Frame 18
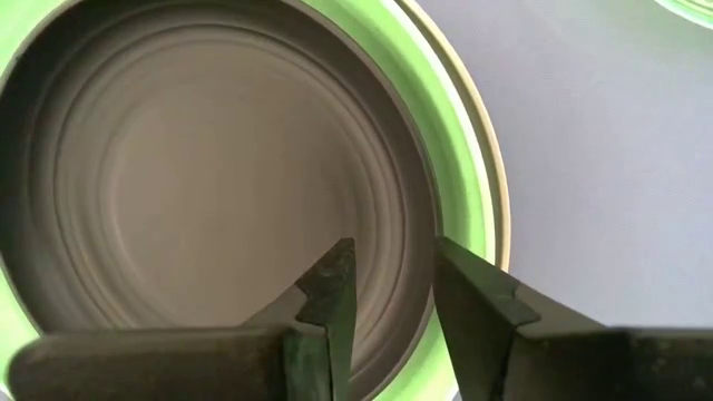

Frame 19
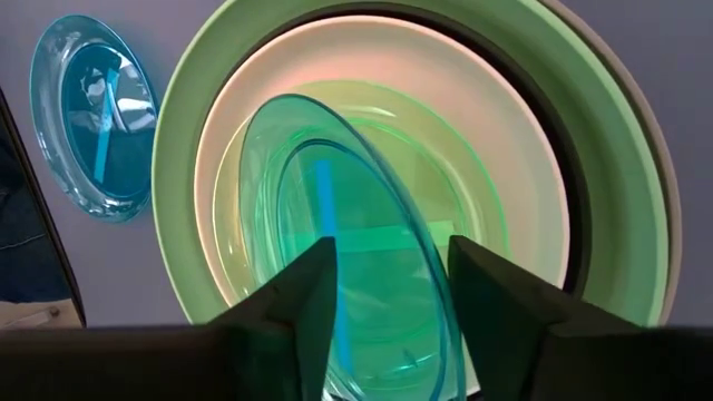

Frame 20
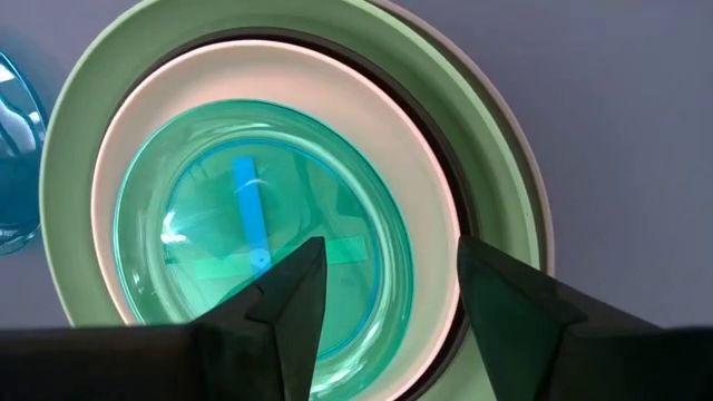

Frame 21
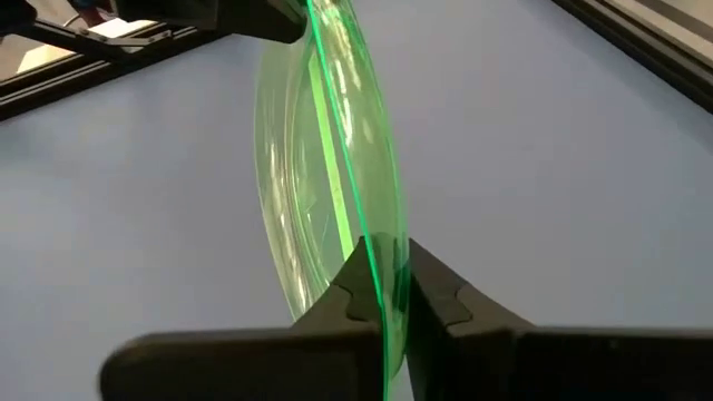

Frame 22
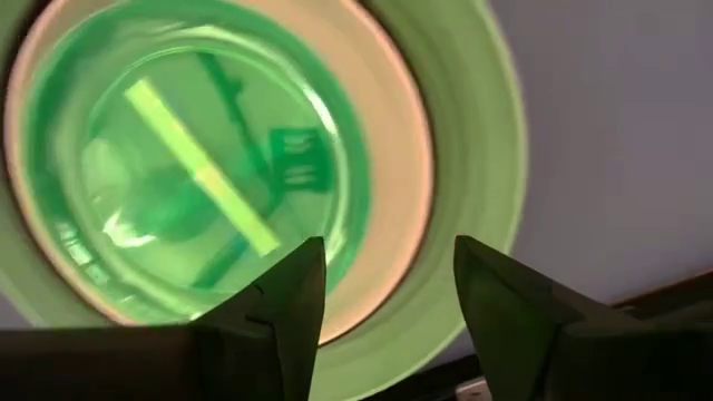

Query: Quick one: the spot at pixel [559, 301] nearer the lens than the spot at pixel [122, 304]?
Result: yes
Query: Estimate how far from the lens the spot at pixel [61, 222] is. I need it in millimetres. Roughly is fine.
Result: 175 millimetres
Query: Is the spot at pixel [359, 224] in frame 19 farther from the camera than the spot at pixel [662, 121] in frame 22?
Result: no
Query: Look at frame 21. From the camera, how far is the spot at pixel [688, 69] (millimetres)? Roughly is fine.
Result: 285 millimetres
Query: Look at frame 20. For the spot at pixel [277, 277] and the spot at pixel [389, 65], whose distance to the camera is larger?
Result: the spot at pixel [389, 65]
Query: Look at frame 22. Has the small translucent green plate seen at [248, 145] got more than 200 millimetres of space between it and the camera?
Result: no
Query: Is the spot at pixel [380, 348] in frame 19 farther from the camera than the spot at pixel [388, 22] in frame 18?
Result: yes
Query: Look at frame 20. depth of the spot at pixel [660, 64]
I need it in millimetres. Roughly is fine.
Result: 141 millimetres
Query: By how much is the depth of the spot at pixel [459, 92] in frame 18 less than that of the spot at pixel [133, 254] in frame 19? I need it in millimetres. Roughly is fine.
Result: 187 millimetres
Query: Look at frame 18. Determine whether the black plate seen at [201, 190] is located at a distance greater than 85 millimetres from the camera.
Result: yes
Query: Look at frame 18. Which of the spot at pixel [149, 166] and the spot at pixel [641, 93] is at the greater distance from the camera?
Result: the spot at pixel [149, 166]
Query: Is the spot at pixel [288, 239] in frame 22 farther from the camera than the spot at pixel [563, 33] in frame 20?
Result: yes
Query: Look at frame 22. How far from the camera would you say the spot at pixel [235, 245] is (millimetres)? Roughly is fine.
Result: 185 millimetres
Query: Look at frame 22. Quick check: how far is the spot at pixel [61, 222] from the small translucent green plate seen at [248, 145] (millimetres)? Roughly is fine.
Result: 100 millimetres
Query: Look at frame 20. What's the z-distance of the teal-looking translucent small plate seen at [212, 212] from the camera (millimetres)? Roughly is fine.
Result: 188 millimetres
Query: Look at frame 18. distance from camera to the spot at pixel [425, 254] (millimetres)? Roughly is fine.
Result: 138 millimetres
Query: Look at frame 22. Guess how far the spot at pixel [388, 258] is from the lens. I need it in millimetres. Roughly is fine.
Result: 173 millimetres
